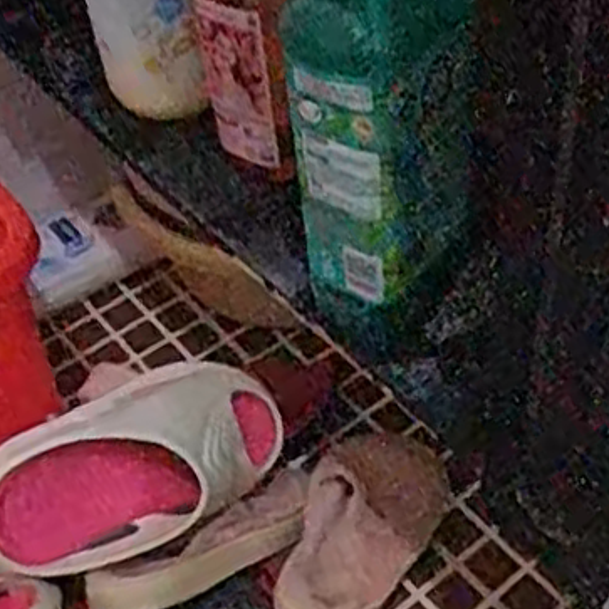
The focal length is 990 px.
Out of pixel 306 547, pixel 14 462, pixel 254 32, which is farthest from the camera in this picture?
pixel 306 547

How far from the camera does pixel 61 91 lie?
2.750ft

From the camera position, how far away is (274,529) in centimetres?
79.9

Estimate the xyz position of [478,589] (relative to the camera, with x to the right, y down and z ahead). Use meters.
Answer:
(0.148, 0.241, 0.835)

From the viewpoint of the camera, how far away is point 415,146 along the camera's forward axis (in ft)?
1.598

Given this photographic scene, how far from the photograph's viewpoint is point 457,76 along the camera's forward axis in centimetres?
47.3

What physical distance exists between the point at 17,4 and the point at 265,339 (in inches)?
19.78

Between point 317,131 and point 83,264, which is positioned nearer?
point 317,131

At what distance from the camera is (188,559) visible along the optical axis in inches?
29.48

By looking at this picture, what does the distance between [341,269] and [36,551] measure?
1.083 feet

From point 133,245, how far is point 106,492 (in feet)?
1.285

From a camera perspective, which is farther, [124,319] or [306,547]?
[124,319]

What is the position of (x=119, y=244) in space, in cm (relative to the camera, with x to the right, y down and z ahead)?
(-19.7, -6.5, 106.4)

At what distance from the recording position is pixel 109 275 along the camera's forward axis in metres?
1.086

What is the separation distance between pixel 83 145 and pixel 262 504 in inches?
14.65

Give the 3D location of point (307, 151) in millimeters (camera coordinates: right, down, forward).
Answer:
(2, -76, 490)

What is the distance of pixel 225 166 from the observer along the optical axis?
669 mm

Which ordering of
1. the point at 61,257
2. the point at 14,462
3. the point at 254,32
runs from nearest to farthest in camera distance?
1. the point at 254,32
2. the point at 14,462
3. the point at 61,257

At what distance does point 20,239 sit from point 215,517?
27.6cm

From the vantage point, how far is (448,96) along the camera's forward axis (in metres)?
0.479

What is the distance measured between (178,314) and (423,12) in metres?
0.697

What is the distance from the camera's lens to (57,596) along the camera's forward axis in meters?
0.707

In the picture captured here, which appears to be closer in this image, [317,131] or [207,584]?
[317,131]
